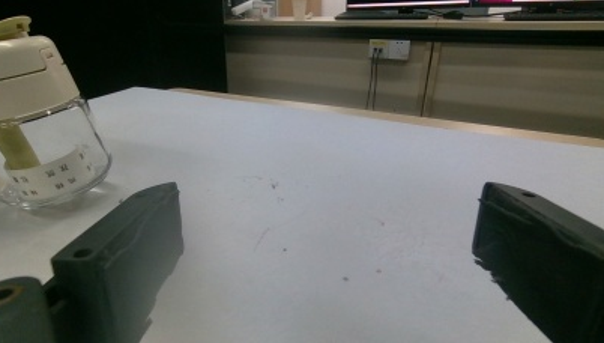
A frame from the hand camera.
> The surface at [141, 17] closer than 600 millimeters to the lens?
nope
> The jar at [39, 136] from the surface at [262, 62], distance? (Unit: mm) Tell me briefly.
roughly 1547 millimeters
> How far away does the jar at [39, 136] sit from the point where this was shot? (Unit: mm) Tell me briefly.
Looks like 234 millimeters.
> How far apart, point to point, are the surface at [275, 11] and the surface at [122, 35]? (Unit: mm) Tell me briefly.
About 843 millimeters apart.
